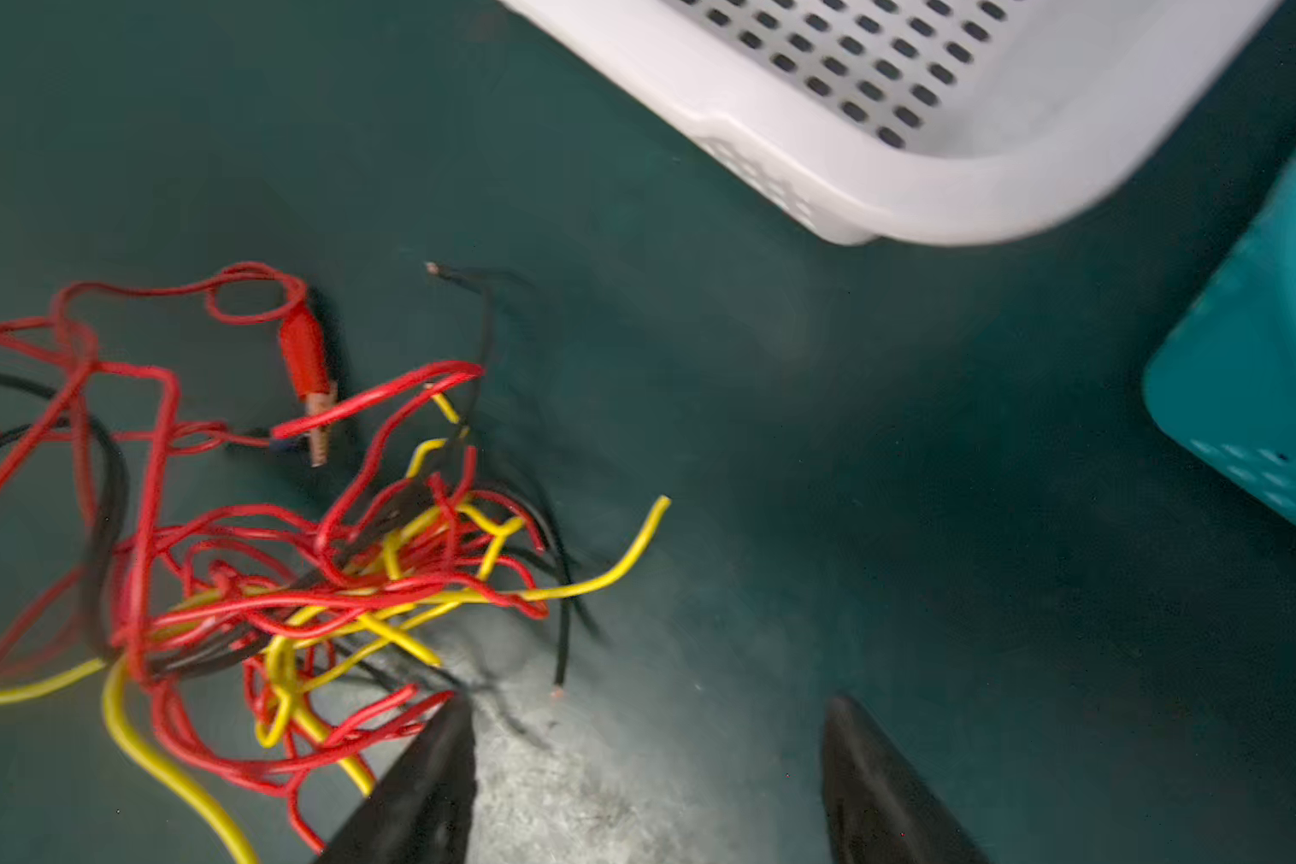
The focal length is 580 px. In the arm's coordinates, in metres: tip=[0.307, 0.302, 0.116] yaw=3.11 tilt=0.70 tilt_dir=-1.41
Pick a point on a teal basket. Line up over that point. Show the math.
Teal basket: at (1281, 411)
Spot straight below the gripper: (681, 632)
Gap right in the picture ≈ 0.140 m
Gap up in the picture ≈ 0.054 m
Picture right, in the arm's axes = (cos(yaw), sin(yaw)) = (cos(3.11), sin(3.11)) = (-1.000, 0.032)
Picture up, in the arm's axes = (-sin(yaw), cos(yaw)) = (-0.032, -1.000)
Move = gap right · picture right + gap up · picture up = 0.140 · (-1.000, 0.032) + 0.054 · (-0.032, -1.000) = (-0.142, -0.050) m
Target = tip + move = (0.307, 0.302) + (-0.142, -0.050) = (0.165, 0.252) m
Distance to move = √((-0.142)² + (-0.050)²) = 0.151 m
Lined up before the move (within 0.02 m)? 0.151 ≥ 0.02, so no
